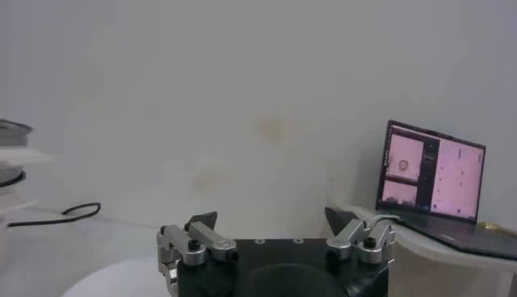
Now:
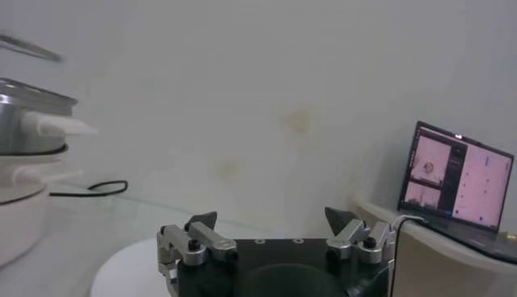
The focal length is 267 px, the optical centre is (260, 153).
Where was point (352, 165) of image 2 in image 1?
[329, 168]
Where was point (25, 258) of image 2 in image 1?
out of view
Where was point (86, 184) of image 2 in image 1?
[60, 209]
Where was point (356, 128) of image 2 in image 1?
[330, 131]
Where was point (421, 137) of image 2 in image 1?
[393, 136]
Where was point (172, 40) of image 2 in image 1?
[138, 58]
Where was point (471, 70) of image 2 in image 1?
[437, 67]
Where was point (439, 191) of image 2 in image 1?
[415, 187]
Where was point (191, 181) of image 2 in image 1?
[168, 197]
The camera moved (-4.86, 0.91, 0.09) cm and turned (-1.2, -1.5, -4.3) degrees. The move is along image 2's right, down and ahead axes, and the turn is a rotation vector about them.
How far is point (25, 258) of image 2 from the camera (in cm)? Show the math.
Same point in image 1: out of view, so can't triangulate
Depth ~ 35.9 cm
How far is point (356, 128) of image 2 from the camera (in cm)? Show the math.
Same point in image 1: (330, 131)
Lens distortion: small
With the camera's turn undone = (330, 131) rotated by (1.2, 1.5, 4.3) degrees = (339, 131)
Shift in x = 339 - 356 = -17 px
Pixels from centre = 339 - 260 = 79 px
Depth = (focal length * move right - pixels from centre * move ahead) / shift = (267 * (-4.86) - 79 * 0.09) / (-17) = (-1297.62 - 7.11) / (-17) = -1304.73 / (-17) = 76.7 cm
